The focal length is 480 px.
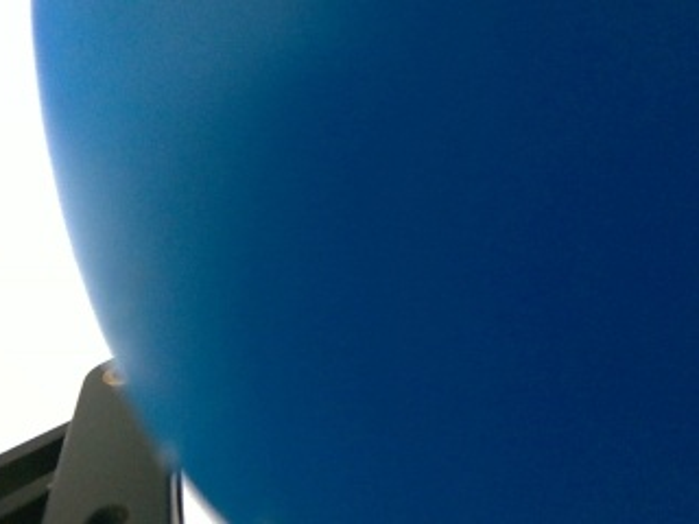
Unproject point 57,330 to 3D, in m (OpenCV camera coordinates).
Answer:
(-0.111, 0.026, 0.175)

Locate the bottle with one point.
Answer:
[477, 252]

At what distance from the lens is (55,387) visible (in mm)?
161

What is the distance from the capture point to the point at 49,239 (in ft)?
0.665

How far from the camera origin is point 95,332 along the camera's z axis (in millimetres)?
175

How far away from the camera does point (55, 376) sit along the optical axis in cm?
16.4

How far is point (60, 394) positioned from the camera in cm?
16.0

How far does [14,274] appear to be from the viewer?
190 millimetres

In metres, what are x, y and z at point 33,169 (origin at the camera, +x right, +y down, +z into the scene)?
(-0.159, -0.047, 0.229)

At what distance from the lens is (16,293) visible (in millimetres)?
184

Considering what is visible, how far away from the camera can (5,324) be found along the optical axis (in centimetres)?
17.5
